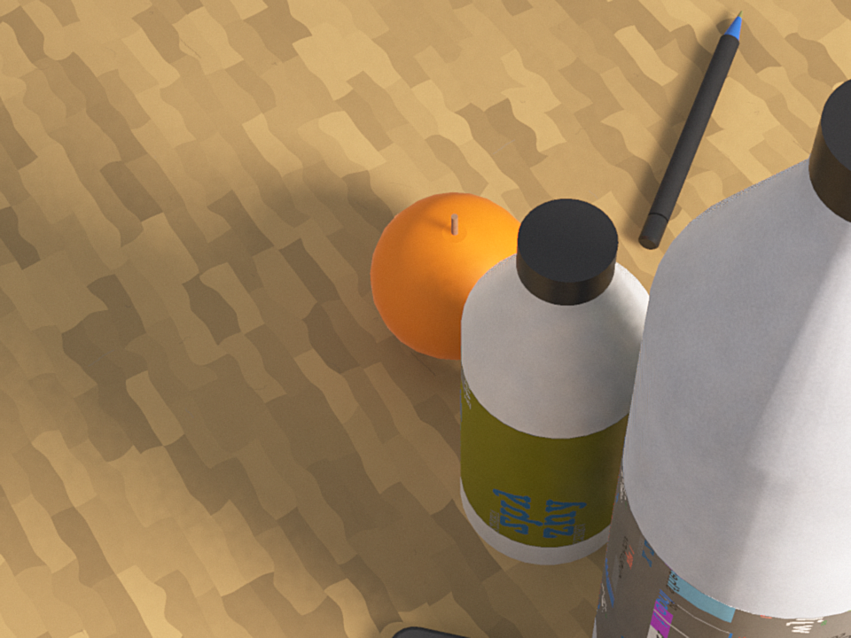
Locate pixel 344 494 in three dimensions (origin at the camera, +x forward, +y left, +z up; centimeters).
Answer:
(68.7, 3.0, -6.5)

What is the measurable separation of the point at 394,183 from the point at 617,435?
0.200m

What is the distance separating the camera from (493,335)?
0.574 m

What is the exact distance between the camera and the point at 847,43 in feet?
2.614

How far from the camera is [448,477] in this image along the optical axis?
2.264 feet

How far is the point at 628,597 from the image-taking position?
0.546 metres

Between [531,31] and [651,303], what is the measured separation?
0.370 m

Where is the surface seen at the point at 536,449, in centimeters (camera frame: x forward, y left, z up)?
(59.6, -3.6, -4.2)

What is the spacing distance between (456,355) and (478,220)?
0.169 ft

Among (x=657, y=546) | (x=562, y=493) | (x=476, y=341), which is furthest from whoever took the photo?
(x=562, y=493)

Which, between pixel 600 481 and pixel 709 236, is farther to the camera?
pixel 600 481

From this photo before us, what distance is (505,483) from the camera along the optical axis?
24.62 inches

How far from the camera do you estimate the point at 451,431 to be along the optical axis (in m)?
0.700

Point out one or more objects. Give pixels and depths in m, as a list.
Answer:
- pen (690, 137): 0.760 m

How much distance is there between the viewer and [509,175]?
0.762 meters

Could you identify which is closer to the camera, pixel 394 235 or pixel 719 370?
pixel 719 370

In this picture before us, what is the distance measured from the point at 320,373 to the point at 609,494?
135mm

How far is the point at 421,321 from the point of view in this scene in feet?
2.224
